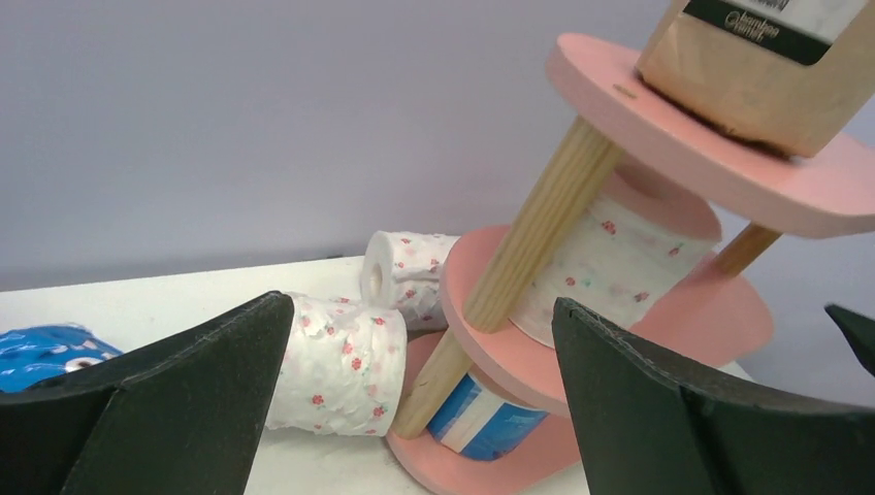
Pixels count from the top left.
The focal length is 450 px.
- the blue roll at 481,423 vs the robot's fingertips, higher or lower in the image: lower
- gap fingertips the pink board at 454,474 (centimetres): 30
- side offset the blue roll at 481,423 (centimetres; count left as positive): -4
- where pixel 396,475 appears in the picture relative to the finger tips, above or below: below
